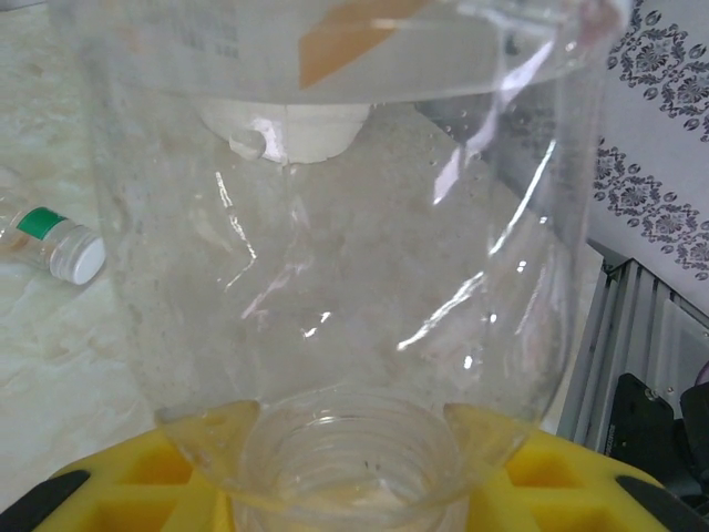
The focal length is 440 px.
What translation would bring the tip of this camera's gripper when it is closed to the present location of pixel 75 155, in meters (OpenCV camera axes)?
(-0.245, -0.137, 0.294)

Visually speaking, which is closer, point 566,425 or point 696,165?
point 566,425

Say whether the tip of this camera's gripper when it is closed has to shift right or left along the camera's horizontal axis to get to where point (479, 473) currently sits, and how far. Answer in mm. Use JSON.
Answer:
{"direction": "right", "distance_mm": 19}

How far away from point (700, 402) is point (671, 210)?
307mm

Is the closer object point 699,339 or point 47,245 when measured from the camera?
point 47,245

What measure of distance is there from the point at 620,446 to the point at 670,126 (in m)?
0.377

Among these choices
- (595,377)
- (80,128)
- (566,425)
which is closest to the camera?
(80,128)

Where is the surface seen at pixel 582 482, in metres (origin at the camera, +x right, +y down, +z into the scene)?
(0.034, 0.031, 0.062)

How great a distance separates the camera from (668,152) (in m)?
0.535

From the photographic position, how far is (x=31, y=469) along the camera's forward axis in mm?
265

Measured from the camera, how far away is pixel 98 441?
284mm

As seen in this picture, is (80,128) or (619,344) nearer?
(80,128)

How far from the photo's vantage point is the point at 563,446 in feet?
0.229

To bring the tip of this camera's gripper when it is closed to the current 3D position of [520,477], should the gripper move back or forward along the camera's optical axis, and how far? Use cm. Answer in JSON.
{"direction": "back", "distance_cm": 2.8}

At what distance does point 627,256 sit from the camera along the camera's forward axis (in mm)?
638

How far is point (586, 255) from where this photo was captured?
0.600m

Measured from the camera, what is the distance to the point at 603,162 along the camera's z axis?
1.906 ft

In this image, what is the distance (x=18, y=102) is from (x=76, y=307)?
0.218 metres

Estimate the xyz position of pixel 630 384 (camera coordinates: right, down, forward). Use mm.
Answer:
(325, 131, 494)

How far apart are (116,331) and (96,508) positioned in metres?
0.304

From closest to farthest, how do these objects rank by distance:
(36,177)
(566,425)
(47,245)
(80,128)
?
(47,245) < (36,177) < (80,128) < (566,425)

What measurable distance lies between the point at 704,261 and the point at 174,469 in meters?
0.731

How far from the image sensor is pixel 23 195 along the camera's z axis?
1.150 feet

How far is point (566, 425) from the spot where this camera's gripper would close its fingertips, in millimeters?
424

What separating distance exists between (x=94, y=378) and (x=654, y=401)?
0.561 m

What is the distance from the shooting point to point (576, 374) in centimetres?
47.9

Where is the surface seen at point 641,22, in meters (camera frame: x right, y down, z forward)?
(0.326, -0.273, 0.476)
